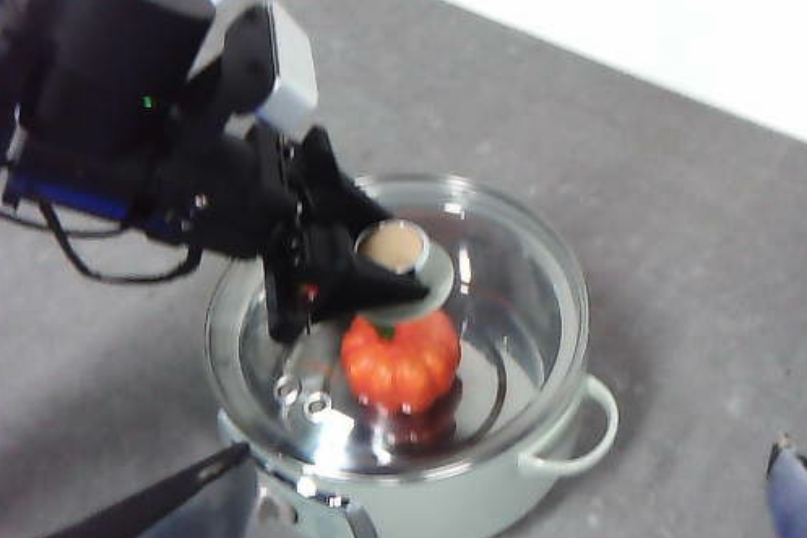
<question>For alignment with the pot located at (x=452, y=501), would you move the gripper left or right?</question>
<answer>left</answer>
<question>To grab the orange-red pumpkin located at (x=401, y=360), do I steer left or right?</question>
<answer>left</answer>
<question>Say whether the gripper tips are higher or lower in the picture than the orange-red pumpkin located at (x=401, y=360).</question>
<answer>lower</answer>
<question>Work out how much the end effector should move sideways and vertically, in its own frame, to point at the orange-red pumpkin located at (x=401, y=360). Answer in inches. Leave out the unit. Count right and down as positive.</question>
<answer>[-2.9, 5.0]</answer>
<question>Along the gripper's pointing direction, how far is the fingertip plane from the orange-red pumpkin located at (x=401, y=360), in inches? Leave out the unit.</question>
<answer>12.8</answer>
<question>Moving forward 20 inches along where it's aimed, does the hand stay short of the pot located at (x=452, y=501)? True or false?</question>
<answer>false</answer>
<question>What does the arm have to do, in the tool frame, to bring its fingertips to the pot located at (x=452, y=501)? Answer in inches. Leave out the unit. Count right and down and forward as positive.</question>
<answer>[-1.4, 7.0, 9.6]</answer>
